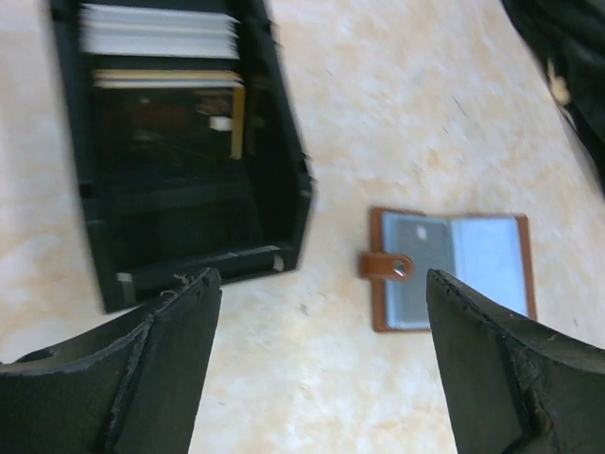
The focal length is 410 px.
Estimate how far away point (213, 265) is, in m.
0.237
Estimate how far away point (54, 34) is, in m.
0.194
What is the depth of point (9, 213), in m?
0.236
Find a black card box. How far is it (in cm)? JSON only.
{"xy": [219, 219], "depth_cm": 28.9}
